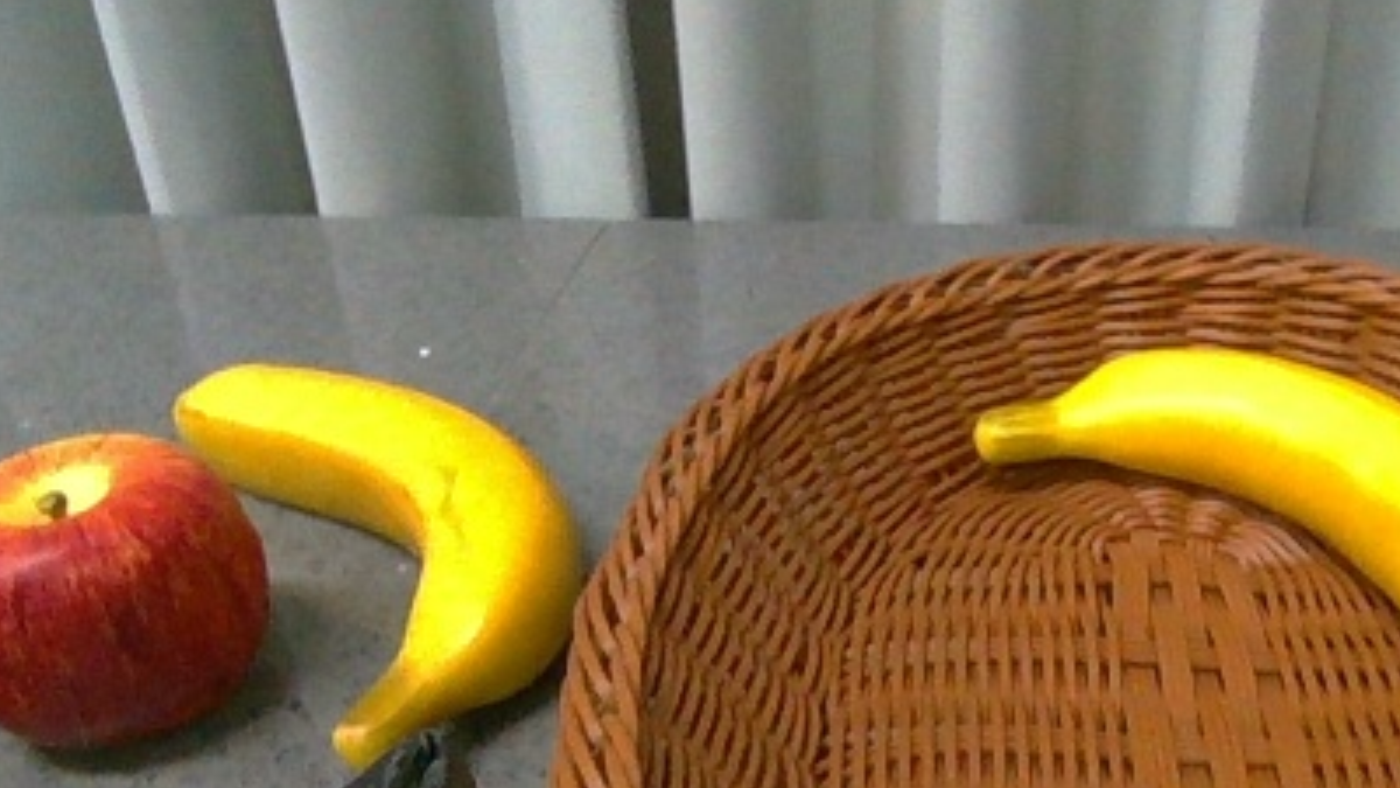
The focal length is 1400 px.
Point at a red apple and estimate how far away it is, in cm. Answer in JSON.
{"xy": [89, 586], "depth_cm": 30.1}
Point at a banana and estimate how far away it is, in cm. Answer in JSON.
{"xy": [369, 453], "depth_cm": 38.7}
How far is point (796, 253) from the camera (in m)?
0.601
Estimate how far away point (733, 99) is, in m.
0.620
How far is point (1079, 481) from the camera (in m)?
0.404
